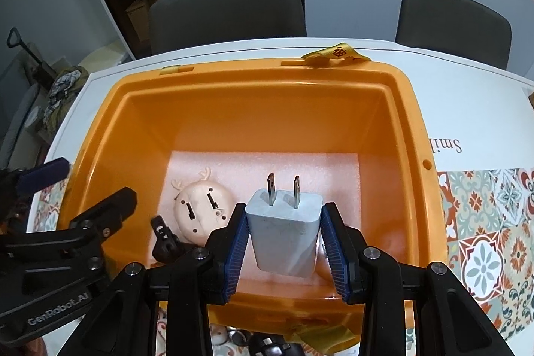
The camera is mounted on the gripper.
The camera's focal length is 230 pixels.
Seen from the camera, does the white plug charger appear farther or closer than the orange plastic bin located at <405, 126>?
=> closer
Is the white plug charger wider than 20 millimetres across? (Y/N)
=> Y
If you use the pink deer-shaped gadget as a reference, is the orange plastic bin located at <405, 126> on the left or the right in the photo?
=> right
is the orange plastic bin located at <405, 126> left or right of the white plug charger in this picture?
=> right
